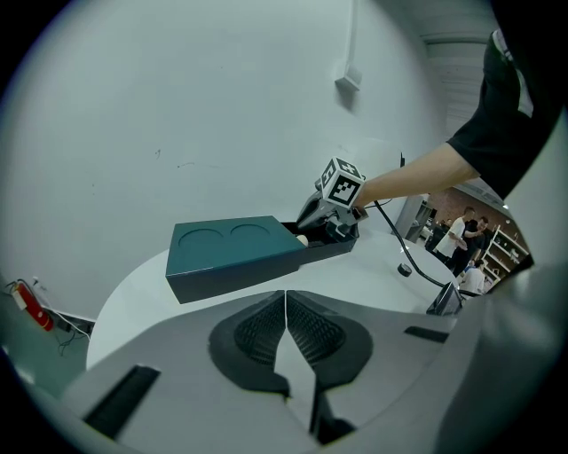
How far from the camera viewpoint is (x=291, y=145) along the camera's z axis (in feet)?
1.221

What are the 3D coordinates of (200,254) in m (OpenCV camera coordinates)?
(-0.128, 0.043, 0.187)

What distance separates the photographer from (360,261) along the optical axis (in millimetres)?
367

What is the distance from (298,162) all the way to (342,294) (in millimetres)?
392

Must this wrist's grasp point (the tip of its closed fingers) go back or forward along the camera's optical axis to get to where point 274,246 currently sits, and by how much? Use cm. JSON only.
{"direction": "forward", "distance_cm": 13.3}

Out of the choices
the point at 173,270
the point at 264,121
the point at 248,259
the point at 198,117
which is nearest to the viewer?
the point at 173,270

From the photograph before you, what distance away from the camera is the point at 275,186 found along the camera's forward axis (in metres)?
0.418

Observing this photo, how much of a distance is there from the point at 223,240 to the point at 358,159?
0.461 metres

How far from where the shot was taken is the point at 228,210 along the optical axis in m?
0.392

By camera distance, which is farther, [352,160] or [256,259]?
[352,160]

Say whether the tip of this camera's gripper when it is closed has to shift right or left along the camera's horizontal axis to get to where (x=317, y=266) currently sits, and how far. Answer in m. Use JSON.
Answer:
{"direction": "right", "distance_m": 0.078}

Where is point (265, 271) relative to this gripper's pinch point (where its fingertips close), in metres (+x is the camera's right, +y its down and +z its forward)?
(-0.038, 0.029, 0.125)

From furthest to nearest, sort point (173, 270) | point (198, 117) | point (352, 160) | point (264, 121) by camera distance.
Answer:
point (352, 160) > point (264, 121) > point (198, 117) > point (173, 270)

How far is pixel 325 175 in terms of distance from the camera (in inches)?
10.87

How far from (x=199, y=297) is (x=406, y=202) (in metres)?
1.414

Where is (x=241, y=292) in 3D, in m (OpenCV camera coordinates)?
(-0.072, 0.116, 0.218)

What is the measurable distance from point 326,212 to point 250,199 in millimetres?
234

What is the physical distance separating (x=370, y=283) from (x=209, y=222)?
16.28 inches

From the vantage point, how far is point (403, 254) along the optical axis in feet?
1.487

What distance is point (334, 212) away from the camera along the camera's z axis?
0.970 feet

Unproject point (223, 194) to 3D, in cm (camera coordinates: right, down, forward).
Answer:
(-17.2, -9.3, 36.4)

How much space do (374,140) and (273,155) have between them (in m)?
0.325

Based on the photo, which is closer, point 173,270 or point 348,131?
point 173,270

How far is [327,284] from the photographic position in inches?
10.63

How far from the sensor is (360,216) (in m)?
0.308

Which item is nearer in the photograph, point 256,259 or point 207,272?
point 207,272

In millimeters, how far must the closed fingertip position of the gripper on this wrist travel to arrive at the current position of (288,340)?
120
